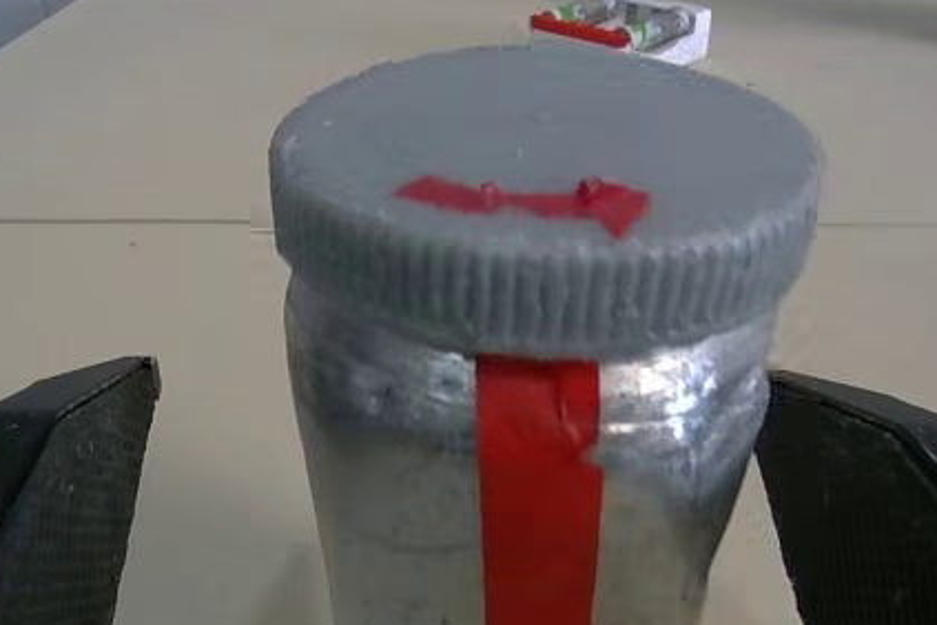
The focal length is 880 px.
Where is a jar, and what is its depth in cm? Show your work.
Pixel: (526, 557)
Endpoints: (306, 456), (747, 456)
Size in pixels = 747 − 306 = 441 px
True size ≈ 3.7 cm
Distance from the camera = focal length × true size ÷ size in pixels = 880 × 3.7 ÷ 441 = 7.4 cm
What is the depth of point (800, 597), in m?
0.085
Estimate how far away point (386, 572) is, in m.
0.075
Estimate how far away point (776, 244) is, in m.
0.062
